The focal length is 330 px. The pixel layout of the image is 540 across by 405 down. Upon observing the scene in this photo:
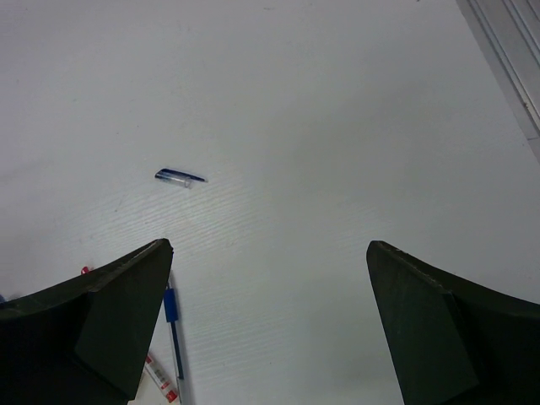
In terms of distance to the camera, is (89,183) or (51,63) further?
(51,63)

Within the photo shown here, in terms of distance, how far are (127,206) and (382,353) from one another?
0.882 feet

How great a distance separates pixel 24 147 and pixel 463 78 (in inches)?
18.03

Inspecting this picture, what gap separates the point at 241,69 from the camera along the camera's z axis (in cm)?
34.3

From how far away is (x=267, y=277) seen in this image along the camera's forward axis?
0.972ft

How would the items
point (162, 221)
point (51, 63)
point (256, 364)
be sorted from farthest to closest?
1. point (51, 63)
2. point (162, 221)
3. point (256, 364)

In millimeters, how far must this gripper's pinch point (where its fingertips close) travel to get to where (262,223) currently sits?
158

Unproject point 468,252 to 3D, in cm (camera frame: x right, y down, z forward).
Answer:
(16.9, 4.3, 27.6)

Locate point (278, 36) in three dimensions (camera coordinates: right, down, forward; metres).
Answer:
(0.012, -0.171, 0.344)

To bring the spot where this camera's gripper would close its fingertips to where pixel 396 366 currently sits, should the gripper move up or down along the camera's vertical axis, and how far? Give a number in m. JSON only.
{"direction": "down", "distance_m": 0.037}

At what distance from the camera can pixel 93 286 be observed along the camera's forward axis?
0.09 meters

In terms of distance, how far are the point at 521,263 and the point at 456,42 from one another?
21.0 cm

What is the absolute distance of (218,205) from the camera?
317 mm

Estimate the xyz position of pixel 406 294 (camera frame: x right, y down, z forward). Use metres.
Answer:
(0.044, 0.029, 0.104)

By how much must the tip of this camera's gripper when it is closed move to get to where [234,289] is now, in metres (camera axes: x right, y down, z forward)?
(-0.029, 0.059, 0.149)

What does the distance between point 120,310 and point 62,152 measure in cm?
31.9

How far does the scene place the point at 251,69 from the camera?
341mm

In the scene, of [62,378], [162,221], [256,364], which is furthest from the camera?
[162,221]

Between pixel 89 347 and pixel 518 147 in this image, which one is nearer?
pixel 89 347

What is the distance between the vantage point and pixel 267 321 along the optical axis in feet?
0.95

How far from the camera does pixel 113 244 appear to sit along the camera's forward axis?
12.78 inches

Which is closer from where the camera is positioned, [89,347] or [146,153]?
[89,347]

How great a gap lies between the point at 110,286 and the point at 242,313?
212 mm

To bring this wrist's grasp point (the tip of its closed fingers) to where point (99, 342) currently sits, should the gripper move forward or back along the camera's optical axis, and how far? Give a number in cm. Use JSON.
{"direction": "back", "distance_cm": 5.9}

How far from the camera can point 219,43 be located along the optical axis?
35.3cm

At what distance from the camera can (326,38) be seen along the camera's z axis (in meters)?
0.34

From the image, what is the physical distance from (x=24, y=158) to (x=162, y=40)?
0.20m
